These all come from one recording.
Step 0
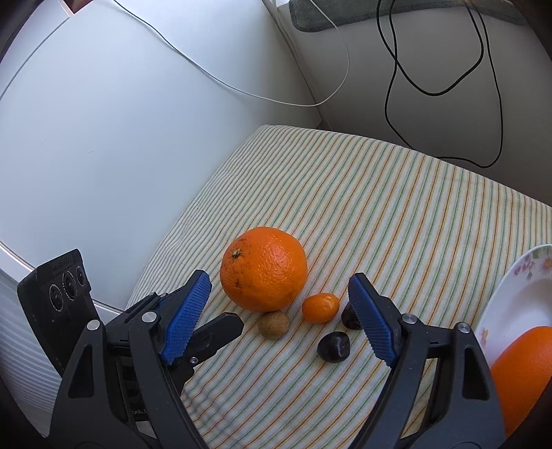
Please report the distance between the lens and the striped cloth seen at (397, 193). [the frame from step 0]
17.6 centimetres

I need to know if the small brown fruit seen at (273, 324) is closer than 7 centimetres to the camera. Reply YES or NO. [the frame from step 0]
NO

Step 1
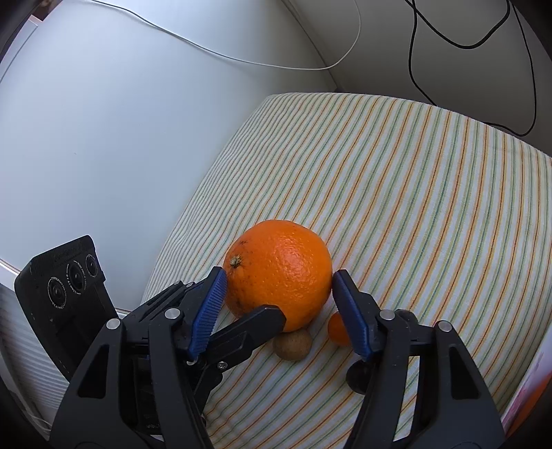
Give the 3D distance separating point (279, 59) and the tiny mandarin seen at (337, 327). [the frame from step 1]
35.9 centimetres

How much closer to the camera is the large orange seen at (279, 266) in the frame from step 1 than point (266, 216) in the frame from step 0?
13.2 centimetres

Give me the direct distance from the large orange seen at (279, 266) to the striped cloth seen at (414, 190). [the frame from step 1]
9.5 centimetres

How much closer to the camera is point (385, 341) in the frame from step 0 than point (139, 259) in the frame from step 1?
19.2 centimetres

